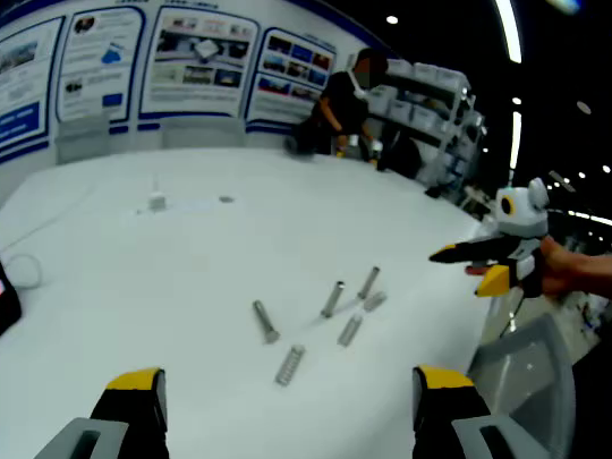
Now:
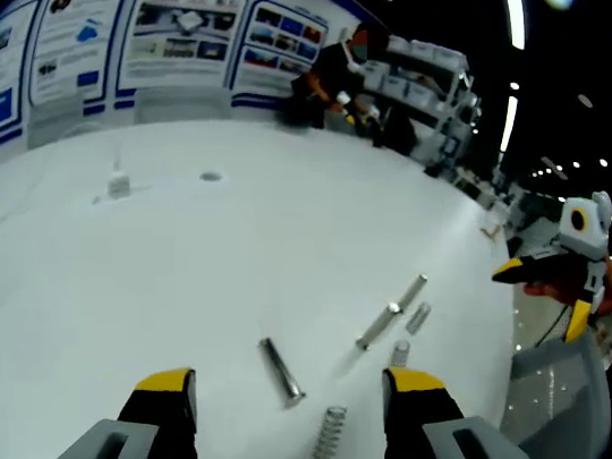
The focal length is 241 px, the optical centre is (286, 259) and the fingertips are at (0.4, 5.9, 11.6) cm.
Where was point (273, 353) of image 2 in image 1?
[259, 308]
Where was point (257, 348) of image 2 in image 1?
[251, 308]
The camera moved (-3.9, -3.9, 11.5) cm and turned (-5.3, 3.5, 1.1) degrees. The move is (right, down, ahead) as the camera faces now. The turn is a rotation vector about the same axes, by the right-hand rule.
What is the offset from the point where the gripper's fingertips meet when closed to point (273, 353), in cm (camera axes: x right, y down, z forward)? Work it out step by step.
Same point in image 1: (259, 308)
Lens distortion: small
Without the rotation = (259, 308) rotated by (5.3, -3.5, -1.1) degrees = (245, 286)
Parallax in y = 286 − 353 = -67 px
Pixels from centre = 286 − 259 = 27 px
Depth = (focal length × move down − pixels from centre × move ahead) ÷ parallax = (241 × (-3.9) − 27 × 11.5) ÷ (-67) = (-939.9 − 310.5) ÷ (-67) = -1250.4 ÷ (-67) = 18.7 cm
Right of the camera ≈ -1.0 cm
Down from the camera ≈ 7.7 cm
Offset = (right, down, depth) − fingertips = (-1.0, 7.7, 18.7) − (0.4, 5.9, 11.6) = (-1.4, 1.8, 7.1) cm
Would the fingertips close on that exact spot? no
